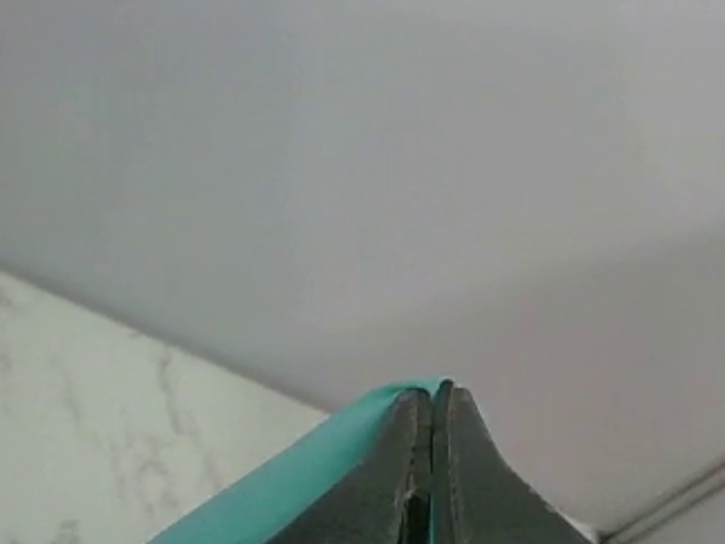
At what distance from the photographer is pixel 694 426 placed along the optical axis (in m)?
1.011

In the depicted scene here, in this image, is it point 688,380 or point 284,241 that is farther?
point 688,380

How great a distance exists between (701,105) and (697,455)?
0.521m

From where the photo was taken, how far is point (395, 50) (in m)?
0.679

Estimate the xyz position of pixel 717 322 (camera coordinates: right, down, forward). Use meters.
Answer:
(0.373, 0.053, 0.888)

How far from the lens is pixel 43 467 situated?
72.5cm

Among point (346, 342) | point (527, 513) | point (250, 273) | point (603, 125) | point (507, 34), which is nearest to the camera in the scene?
point (527, 513)

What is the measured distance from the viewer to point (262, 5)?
2.153ft

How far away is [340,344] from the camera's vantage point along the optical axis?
2.981 ft

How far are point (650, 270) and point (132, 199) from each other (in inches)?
19.20

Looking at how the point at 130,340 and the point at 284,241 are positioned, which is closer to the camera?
the point at 284,241

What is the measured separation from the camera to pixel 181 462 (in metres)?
0.810

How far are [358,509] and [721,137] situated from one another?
2.373 feet

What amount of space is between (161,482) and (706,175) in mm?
555

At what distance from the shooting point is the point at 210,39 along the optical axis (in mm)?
675

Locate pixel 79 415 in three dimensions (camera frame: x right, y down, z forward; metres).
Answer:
(-0.244, 0.125, 0.777)

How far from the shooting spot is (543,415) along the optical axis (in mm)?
994

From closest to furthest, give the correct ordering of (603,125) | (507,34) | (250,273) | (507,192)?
(507,34) → (603,125) → (507,192) → (250,273)

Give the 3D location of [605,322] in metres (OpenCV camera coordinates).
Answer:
(0.252, 0.052, 0.887)

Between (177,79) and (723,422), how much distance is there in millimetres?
733

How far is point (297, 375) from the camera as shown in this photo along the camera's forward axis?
94.1 centimetres

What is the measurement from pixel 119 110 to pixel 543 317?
1.463ft

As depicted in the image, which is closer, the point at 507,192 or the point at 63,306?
the point at 507,192
